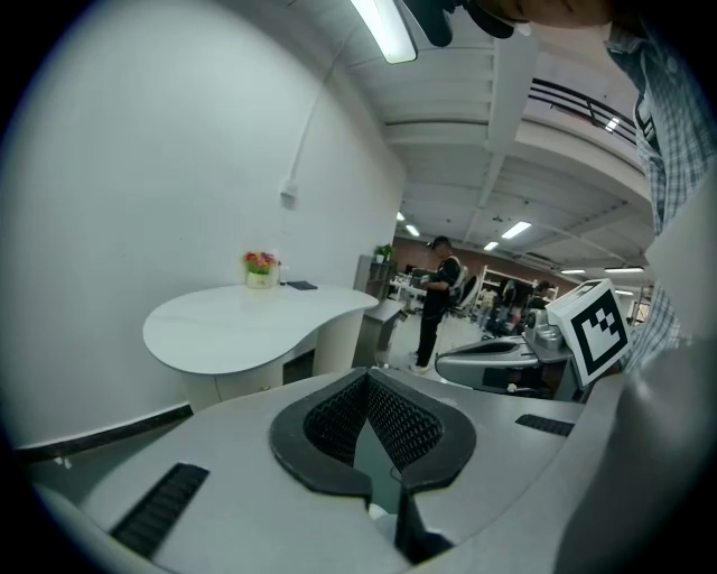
Roughly how far is pixel 350,330 from the point near 375,322 in the actual scene, in metres? Roughly is fine. 0.7
Could you check if pixel 515,304 is closer to the camera than 7 m? Write 1 for yes and 0 for no. 1
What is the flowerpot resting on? The flowerpot is on the white table with the curved edge.
closest to cam between the point near 375,322 and pixel 350,330? pixel 350,330
What depth would a depth sensor at the camera report for pixel 350,185, in metres? Roughly is fine. 1.4
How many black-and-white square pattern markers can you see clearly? You can clearly see one black-and-white square marker.
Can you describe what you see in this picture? Past the gripper's jaws there is an indoor workspace with a curved white table against a white wall, a person in dark clothes standing further back, a black-and-white square marker on the right, and ceiling lights overhead.
